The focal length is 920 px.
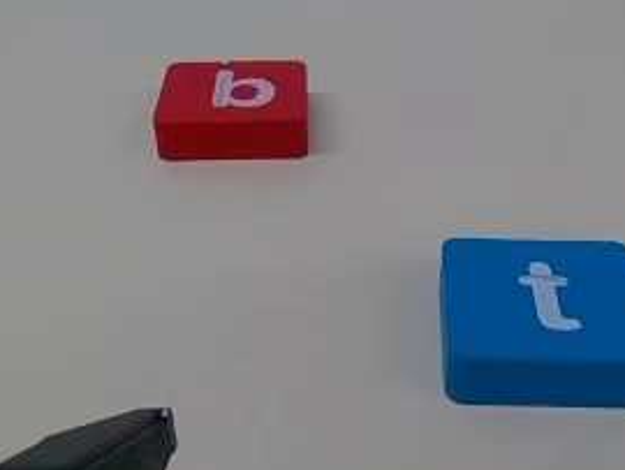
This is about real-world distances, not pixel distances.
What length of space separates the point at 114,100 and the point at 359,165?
0.199ft

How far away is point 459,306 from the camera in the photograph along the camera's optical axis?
5.15 inches

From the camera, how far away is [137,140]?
193 mm

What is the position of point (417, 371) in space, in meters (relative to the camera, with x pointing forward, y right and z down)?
(0.130, 0.015, 0.020)

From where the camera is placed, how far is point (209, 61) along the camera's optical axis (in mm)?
228

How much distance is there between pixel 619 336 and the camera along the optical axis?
0.405ft

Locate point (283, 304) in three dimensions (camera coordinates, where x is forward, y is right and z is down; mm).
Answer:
(144, -4, 11)

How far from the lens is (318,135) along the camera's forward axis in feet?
0.63

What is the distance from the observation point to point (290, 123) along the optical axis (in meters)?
0.18

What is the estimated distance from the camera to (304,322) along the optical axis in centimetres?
14.0

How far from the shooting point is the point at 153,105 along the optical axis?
0.21m

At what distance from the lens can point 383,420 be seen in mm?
122

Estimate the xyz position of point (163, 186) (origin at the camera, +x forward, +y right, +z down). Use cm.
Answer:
(17.7, -2.8, -0.9)
